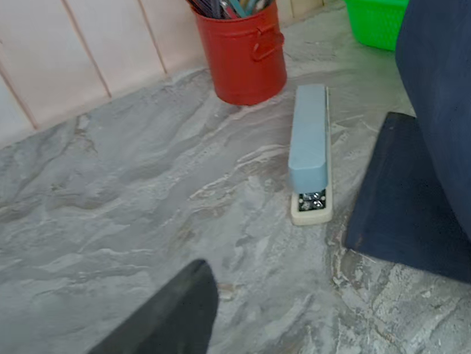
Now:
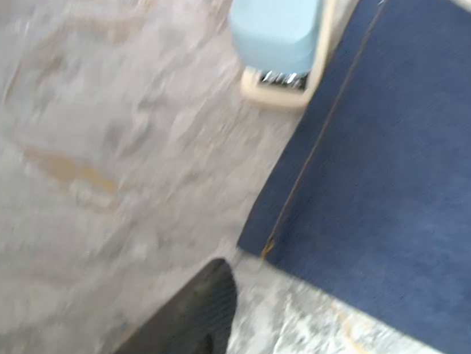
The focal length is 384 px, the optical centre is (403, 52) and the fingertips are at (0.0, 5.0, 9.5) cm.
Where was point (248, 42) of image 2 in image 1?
[297, 173]
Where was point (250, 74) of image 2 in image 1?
[294, 208]
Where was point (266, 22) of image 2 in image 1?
[305, 163]
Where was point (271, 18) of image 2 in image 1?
[306, 160]
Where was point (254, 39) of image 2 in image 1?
[300, 170]
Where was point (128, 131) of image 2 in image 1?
[233, 258]
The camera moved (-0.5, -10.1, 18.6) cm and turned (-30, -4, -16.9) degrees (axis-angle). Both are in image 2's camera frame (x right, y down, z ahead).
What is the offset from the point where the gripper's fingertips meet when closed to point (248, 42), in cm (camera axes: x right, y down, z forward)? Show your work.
Same point in image 1: (297, 173)
Lens distortion: small, but non-square pixels can throw off triangulation
Depth by eye ≈ 15.1 cm
Right of the camera = (x - centre x) * depth / focal length = (248 - 403) * 15.1 / 384 = -6.1 cm
Down from the camera = (y - centre y) * depth / focal length = (42 - 52) * 15.1 / 384 = -0.4 cm
From the fingertips = (right, down, depth) - fingertips = (-6.1, -0.4, 15.1) - (0.0, 5.0, 9.5) = (-6.1, -5.4, 5.6) cm
Between the fingers? no
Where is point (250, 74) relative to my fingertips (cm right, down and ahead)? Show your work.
Same point in image 1: (294, 208)
Lens distortion: small, but non-square pixels can throw off triangulation
Depth by eye ≈ 19.3 cm
Right of the camera = (x - centre x) * depth / focal length = (250 - 403) * 19.3 / 384 = -7.7 cm
Down from the camera = (y - centre y) * depth / focal length = (74 - 52) * 19.3 / 384 = 1.1 cm
From the fingertips = (right, down, depth) - fingertips = (-7.7, 1.1, 19.3) - (0.0, 5.0, 9.5) = (-7.7, -3.9, 9.8) cm
Between the fingers? no
